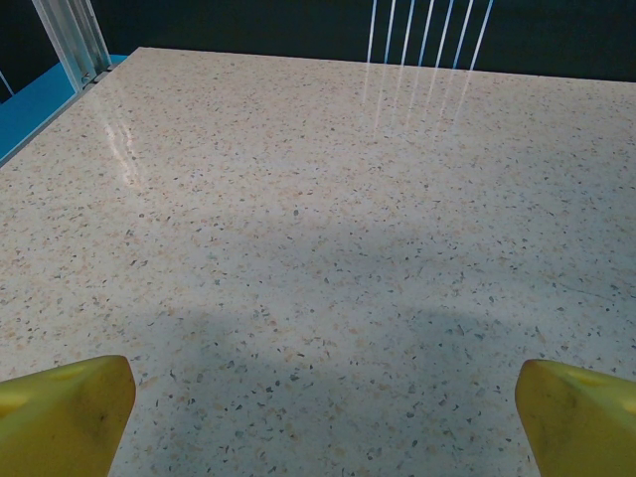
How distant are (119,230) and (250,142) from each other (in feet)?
0.397

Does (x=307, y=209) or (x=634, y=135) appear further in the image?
(x=634, y=135)

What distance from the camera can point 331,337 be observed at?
7.55 inches

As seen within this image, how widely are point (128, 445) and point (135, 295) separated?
76mm

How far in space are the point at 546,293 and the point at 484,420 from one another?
0.086m

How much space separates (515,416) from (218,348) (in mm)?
138

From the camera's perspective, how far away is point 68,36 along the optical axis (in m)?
0.409

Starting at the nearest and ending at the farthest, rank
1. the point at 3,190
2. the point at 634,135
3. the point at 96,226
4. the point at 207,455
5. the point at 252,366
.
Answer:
the point at 207,455 < the point at 252,366 < the point at 96,226 < the point at 3,190 < the point at 634,135

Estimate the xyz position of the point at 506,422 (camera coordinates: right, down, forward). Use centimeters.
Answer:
(8.1, 8.0, 16.5)

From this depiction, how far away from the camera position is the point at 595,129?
1.090ft

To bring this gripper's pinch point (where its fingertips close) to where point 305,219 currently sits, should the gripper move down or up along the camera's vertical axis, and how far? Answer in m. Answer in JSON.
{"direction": "up", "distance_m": 0.046}

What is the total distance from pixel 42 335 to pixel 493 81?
429 millimetres

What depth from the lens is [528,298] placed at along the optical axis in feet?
0.687

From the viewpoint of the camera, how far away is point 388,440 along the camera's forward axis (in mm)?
160

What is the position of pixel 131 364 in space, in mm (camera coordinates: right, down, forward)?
(-88, 59, 181)

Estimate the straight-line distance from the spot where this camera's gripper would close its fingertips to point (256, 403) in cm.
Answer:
9.0

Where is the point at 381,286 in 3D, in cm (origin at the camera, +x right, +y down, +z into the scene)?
(3.5, 2.7, 21.3)

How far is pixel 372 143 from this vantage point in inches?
12.20

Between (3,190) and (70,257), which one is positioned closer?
(70,257)

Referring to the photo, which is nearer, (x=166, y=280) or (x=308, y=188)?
(x=166, y=280)

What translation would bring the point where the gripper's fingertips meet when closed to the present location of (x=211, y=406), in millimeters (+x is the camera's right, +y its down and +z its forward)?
(-48, 39, 75)

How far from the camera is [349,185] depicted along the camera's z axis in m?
0.273

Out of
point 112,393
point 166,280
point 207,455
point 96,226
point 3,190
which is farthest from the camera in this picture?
point 3,190

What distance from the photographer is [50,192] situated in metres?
0.263

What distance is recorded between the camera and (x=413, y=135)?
1.047 ft

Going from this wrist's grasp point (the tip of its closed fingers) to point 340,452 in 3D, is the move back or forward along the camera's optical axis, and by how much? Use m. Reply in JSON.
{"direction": "forward", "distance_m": 0.063}

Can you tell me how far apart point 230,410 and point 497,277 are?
15.9 centimetres
